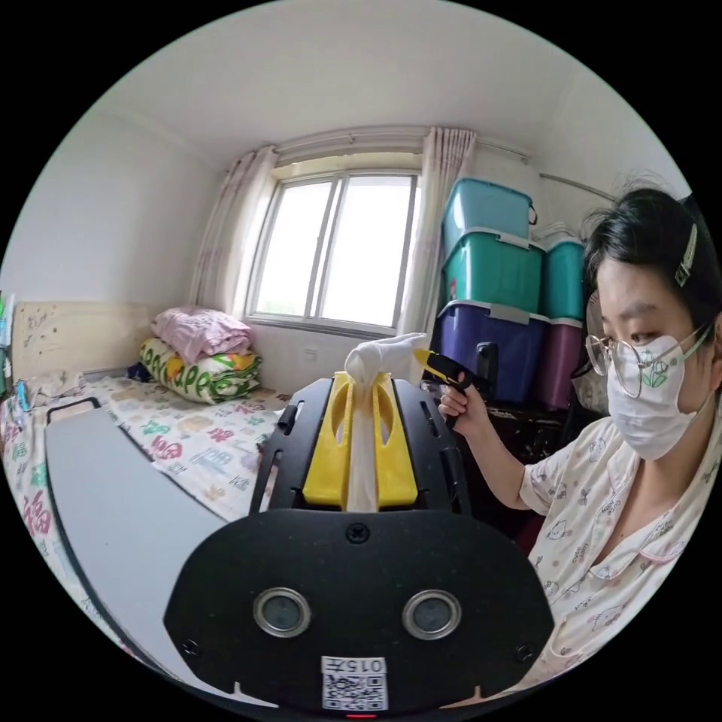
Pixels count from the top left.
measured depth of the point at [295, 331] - 1.8m.
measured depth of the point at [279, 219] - 2.0m.
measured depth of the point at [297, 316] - 2.0m.
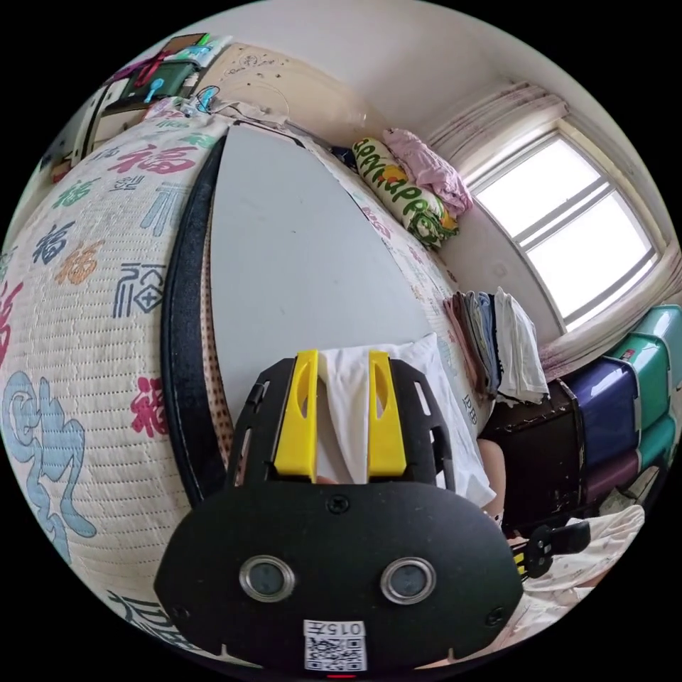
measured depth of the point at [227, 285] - 0.2m.
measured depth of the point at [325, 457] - 0.2m.
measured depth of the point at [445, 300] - 0.9m.
